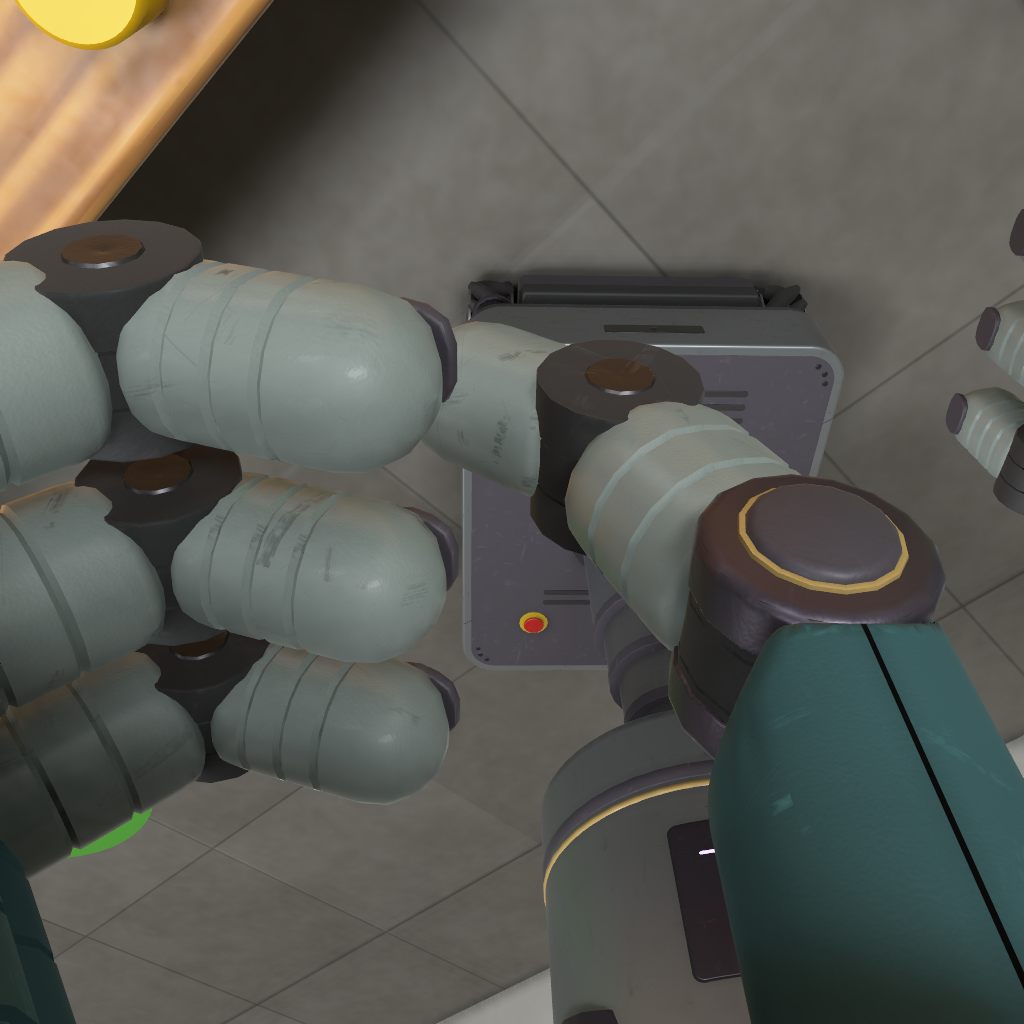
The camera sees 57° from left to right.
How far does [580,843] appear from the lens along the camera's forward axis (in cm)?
90.6

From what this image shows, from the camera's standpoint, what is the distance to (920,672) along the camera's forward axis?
112mm

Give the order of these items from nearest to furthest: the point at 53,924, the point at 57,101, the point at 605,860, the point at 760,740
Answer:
1. the point at 760,740
2. the point at 57,101
3. the point at 605,860
4. the point at 53,924

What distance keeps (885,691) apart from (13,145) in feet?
2.229

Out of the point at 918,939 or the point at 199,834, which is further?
the point at 199,834

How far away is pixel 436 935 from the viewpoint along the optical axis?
2.711 meters

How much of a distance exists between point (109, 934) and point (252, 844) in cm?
63.1

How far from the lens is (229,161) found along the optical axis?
54.04 inches

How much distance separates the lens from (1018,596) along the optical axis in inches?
77.07

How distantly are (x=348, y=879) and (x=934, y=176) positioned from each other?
215.1cm

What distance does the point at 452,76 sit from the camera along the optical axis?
1.312m

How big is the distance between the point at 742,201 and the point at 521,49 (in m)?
0.401

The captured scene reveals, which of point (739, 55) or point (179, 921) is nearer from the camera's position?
point (739, 55)

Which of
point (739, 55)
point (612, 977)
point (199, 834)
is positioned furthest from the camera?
point (199, 834)

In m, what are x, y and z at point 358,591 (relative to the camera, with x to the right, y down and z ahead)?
(-0.022, 0.012, 0.137)

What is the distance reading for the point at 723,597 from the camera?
12.8cm

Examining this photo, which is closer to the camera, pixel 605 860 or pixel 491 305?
pixel 605 860

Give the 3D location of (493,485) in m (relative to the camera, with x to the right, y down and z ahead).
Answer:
(-0.028, -0.040, 1.399)

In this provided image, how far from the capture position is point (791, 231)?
1.463 m

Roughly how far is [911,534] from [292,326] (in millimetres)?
91

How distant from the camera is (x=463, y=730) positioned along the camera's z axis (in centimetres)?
216.3

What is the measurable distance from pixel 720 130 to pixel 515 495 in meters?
0.612

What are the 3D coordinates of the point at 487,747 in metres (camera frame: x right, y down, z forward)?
(-0.058, 0.554, 2.203)
